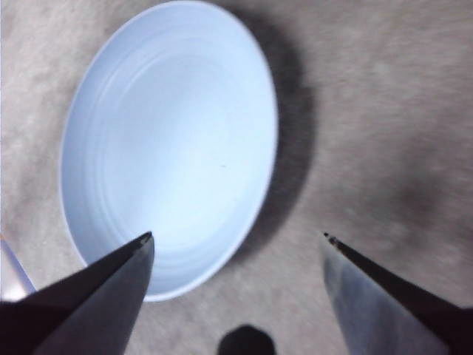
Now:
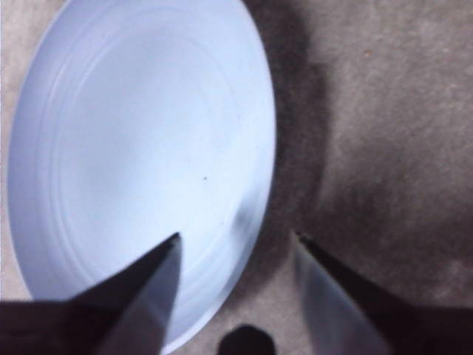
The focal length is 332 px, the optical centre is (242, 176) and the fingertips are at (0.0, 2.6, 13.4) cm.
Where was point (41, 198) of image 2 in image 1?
[87, 178]
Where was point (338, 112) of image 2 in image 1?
[321, 121]
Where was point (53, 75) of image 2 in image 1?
[103, 83]
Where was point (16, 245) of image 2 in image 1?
[67, 214]
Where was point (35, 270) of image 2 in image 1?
[82, 235]
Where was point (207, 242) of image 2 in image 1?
[222, 213]
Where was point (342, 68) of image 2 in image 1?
[325, 91]
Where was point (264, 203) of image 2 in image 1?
[266, 185]
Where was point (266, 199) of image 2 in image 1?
[268, 181]
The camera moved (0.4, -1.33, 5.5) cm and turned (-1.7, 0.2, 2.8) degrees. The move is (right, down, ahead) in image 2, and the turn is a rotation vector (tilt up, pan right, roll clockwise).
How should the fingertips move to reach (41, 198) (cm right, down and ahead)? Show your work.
In image 1: (87, 178)
Lens distortion: small
Corrected for the turn = (87, 178) rotated by (1.7, -0.2, -2.8) degrees = (86, 176)
Shift in x = 86 - 41 = 45 px
Pixels from centre = 86 - 242 = -156 px
Depth = (focal length · move right - pixels from centre · move ahead) / shift = (332 · 0.4 - (-156) · 5.5) / 45 = (132.8 - (-858)) / 45 = 990.8 / 45 = 22.0 cm
Right of the camera = (x - centre x) · depth / focal length = (41 - 242) · 22.0 / 332 = -13.3 cm
Down from the camera = (y - centre y) · depth / focal length = (198 - 176) · 22.0 / 332 = 1.5 cm
Offset = (right, down, depth) - fingertips = (-13.3, 1.5, 22.0) - (0.0, 2.6, 13.4) = (-13.3, -1.1, 8.6) cm
Would the fingertips close on that exact spot? no
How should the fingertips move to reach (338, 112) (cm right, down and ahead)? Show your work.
In image 1: (321, 121)
Lens distortion: small
Corrected for the turn = (321, 121) rotated by (1.7, -0.2, -2.8) degrees = (317, 107)
Shift in x = 317 - 338 = -21 px
Pixels from centre = 317 - 242 = 75 px
Depth = (focal length · move right - pixels from centre · move ahead) / shift = (332 · 0.4 - 75 · 5.5) / (-21) = (132.8 - 412.5) / (-21) = -279.7 / (-21) = 13.3 cm
Right of the camera = (x - centre x) · depth / focal length = (338 - 242) · 13.3 / 332 = 3.8 cm
Down from the camera = (y - centre y) · depth / focal length = (112 - 176) · 13.3 / 332 = -2.6 cm
Offset = (right, down, depth) - fingertips = (3.8, -2.6, 13.3) - (0.0, 2.6, 13.4) = (3.8, -5.2, -0.1) cm
Would the fingertips close on that exact spot? no
